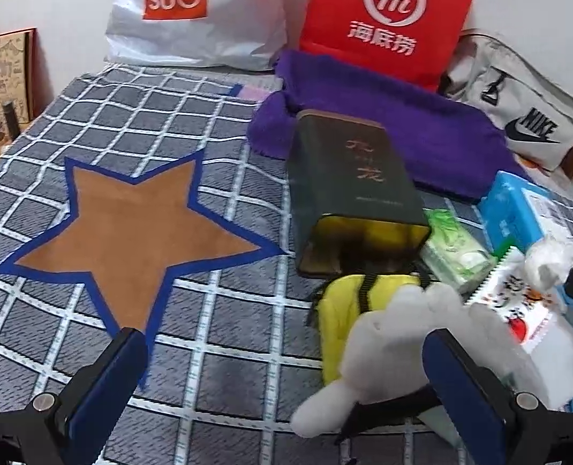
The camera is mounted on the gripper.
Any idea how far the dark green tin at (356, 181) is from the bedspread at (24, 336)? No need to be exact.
roughly 226mm
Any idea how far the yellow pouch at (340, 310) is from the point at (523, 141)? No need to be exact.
roughly 523mm
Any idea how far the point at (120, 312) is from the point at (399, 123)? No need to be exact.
roughly 389mm
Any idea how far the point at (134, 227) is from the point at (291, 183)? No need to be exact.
roughly 124mm
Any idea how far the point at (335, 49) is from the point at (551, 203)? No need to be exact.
roughly 353mm
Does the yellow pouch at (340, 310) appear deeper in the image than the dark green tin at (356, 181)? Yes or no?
no
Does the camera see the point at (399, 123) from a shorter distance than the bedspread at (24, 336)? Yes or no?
no
